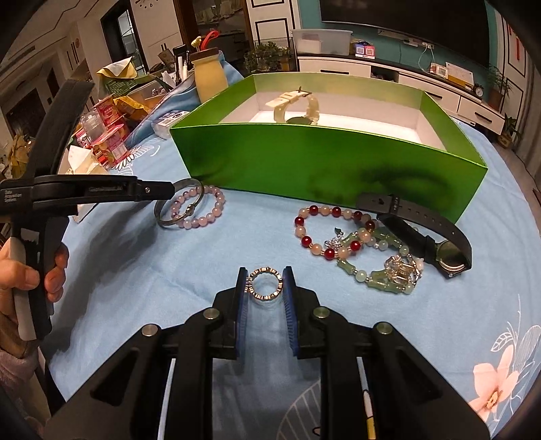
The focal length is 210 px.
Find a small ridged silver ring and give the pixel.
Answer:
(264, 283)

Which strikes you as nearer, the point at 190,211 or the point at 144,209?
the point at 190,211

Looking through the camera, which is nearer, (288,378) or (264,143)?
(288,378)

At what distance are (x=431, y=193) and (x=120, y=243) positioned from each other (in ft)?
0.956

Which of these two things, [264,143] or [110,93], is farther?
[110,93]

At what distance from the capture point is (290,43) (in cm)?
138.5

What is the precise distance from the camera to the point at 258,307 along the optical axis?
0.421 feet

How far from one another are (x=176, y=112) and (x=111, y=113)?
0.191 m

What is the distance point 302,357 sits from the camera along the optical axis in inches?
2.47

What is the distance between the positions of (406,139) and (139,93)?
0.604 m

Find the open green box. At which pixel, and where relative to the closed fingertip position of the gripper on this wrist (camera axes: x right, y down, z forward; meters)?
(324, 169), offset (0.041, -0.075, 0.019)

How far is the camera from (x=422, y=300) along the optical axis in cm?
10.9

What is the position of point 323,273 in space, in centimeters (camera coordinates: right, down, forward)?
(3.9, 3.7, 13.8)

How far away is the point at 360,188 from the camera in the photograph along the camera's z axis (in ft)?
0.487

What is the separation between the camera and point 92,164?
8.68 inches

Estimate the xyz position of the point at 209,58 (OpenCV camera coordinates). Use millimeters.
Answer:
(-115, -322, 310)

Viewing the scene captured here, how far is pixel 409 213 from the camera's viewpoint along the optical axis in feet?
0.383

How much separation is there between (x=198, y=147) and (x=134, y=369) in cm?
17.4

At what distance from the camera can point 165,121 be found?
0.310 meters
